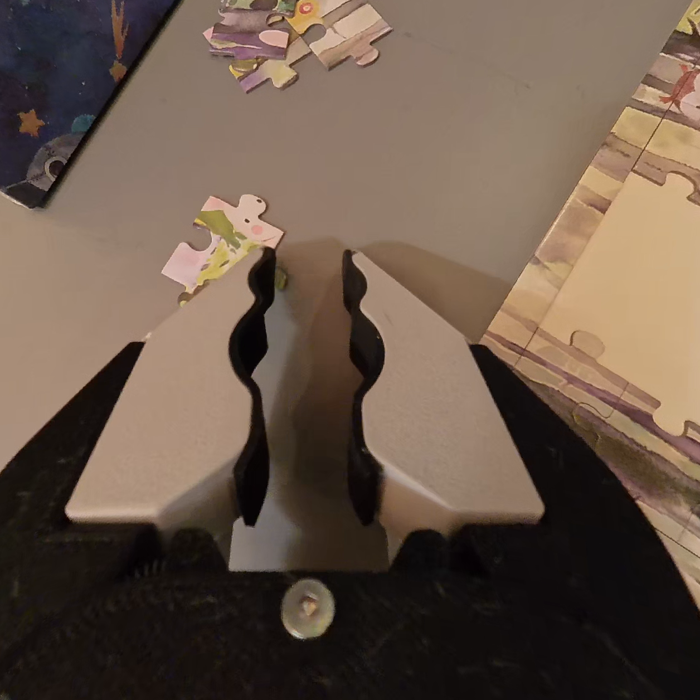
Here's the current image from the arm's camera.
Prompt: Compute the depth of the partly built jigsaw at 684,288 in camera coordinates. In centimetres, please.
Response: 15.6

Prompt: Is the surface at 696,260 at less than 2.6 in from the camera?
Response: No

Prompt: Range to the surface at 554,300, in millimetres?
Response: 155

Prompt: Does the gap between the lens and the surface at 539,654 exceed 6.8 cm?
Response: No

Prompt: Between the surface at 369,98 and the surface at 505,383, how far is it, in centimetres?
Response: 12.9

